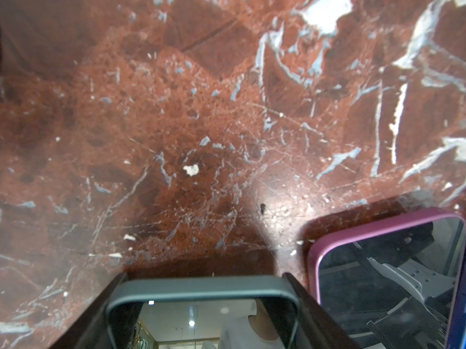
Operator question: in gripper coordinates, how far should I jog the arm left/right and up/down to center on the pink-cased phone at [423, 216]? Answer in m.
Right by 0.098m, up by 0.032m
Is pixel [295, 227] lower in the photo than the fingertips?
No
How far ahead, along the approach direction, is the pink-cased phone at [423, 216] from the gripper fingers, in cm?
~0.8cm
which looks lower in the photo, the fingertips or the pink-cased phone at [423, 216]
The fingertips
